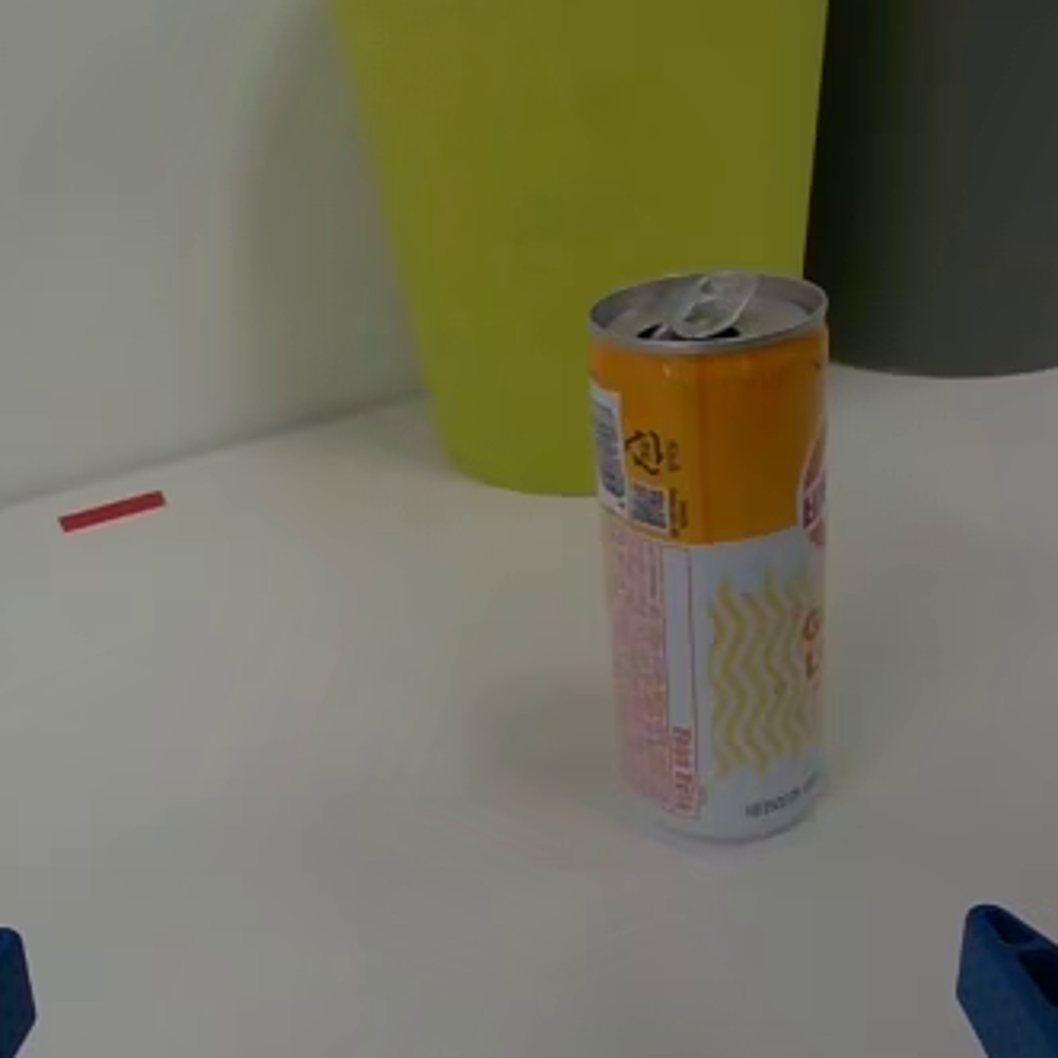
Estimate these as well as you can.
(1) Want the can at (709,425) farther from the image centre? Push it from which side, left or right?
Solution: left
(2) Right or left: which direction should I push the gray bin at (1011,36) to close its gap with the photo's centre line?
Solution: left
